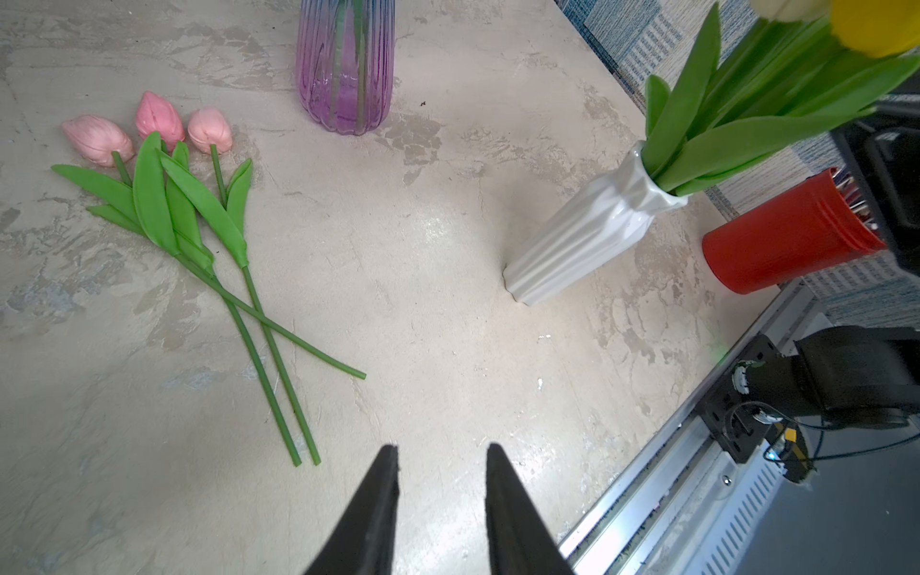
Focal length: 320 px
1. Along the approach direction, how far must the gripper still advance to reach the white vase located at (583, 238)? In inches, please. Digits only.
7.3
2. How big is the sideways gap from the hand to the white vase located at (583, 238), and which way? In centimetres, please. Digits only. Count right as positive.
11.2
